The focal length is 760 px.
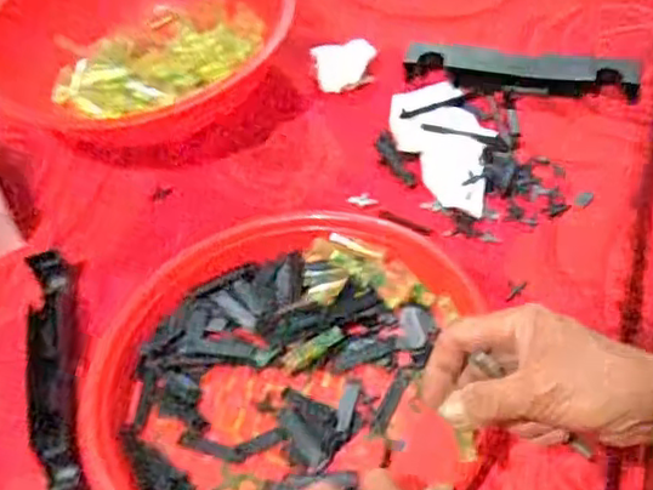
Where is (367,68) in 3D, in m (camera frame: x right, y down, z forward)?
(0.038, -0.151, 0.669)

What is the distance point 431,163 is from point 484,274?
0.113m

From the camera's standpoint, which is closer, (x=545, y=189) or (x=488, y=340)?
(x=488, y=340)

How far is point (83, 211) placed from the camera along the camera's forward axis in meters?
0.645

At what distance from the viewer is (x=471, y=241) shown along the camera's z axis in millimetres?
553

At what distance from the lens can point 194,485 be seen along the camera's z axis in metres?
0.465

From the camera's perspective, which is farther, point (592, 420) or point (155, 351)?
point (155, 351)

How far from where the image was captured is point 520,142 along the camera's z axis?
602 millimetres

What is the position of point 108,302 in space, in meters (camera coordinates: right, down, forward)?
(-0.151, 0.043, 0.570)

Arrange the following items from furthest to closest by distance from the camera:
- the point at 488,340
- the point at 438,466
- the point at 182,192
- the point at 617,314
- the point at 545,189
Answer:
the point at 182,192 → the point at 545,189 → the point at 617,314 → the point at 438,466 → the point at 488,340

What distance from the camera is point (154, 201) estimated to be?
639 mm

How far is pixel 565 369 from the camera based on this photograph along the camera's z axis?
34.9 centimetres

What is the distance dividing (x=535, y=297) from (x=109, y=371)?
0.290 m

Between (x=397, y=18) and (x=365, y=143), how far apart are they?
0.170m

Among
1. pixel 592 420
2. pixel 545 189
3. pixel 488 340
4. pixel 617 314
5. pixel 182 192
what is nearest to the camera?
pixel 592 420

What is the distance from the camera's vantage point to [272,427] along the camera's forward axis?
477 mm

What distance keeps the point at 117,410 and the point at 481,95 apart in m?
0.379

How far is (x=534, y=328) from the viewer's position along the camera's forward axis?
1.193ft

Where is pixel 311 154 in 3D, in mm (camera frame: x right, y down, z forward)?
(-9, -72, 634)

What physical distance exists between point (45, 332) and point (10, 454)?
0.080 meters

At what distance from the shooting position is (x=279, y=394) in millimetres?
492

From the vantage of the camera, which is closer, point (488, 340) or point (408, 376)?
point (488, 340)

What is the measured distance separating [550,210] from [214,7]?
14.01 inches
